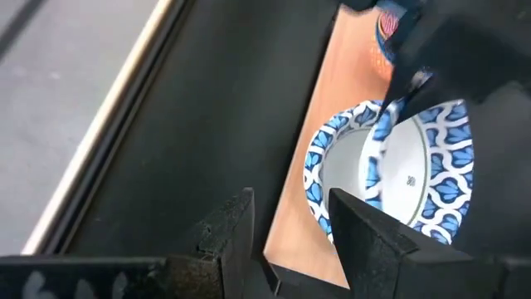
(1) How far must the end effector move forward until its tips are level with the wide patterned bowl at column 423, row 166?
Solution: Roughly 7.8 inches.
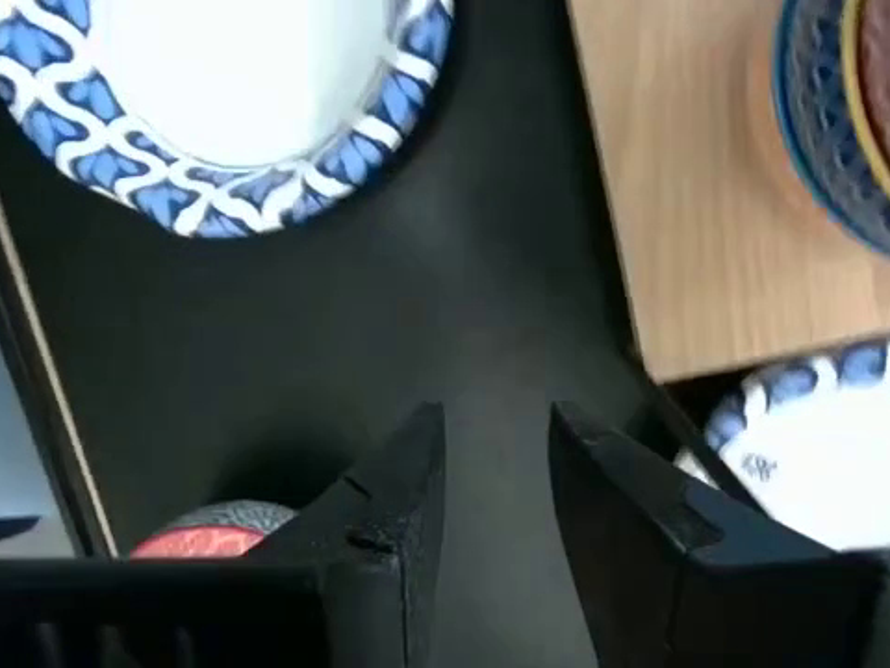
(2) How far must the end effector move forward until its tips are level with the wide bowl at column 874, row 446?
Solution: Roughly 5.1 inches.
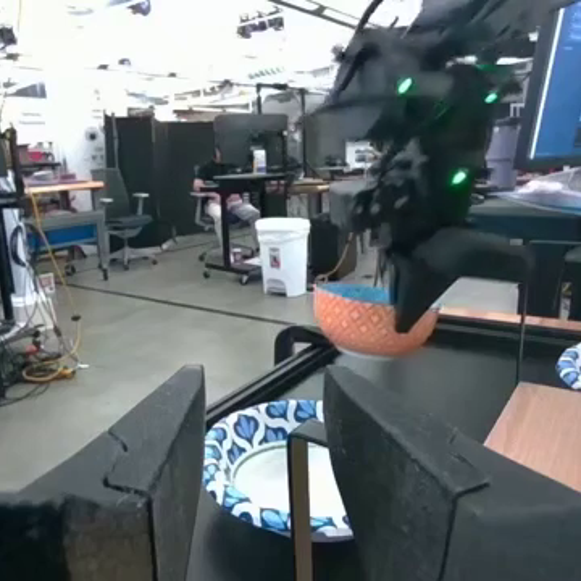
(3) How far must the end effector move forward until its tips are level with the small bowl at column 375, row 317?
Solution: Roughly 12.9 inches.
